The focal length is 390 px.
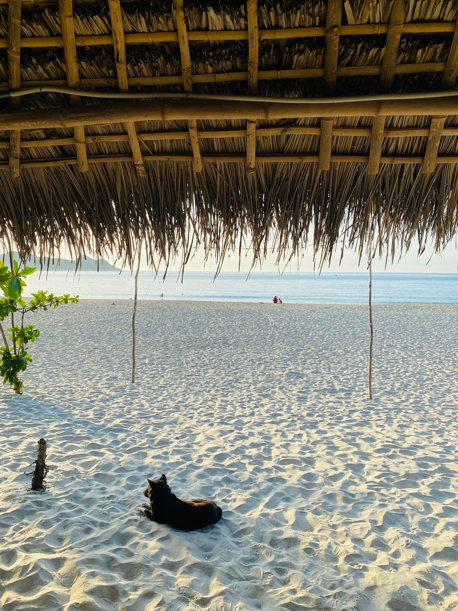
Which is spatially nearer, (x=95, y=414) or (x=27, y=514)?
(x=27, y=514)

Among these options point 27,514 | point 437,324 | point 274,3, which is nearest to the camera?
point 274,3

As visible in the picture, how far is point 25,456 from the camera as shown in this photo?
9.01ft

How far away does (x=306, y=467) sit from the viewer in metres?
2.82

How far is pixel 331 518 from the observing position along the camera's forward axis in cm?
222

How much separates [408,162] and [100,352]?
20.7 feet

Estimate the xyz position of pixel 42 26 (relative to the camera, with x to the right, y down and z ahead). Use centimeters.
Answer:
(-70, -105, 146)

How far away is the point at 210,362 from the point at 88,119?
5.17 metres

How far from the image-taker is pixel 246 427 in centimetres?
357

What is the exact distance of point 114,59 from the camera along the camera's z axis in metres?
1.56

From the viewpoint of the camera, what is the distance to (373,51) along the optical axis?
1444mm

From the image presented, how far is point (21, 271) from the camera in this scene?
6.94 feet

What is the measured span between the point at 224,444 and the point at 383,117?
259 cm

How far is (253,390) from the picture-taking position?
487cm

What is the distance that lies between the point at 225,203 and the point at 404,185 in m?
0.87

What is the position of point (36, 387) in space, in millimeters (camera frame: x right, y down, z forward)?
(-2337, 994, 4723)

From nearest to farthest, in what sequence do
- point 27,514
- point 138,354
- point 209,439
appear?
point 27,514 < point 209,439 < point 138,354

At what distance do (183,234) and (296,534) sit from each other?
1.71m

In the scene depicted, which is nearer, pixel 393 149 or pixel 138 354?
pixel 393 149

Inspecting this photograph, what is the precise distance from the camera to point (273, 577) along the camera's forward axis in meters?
1.75

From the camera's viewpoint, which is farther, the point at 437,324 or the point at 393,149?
the point at 437,324

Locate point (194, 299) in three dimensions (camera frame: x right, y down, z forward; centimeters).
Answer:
(-191, -31, 2127)

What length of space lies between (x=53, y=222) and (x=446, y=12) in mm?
1941
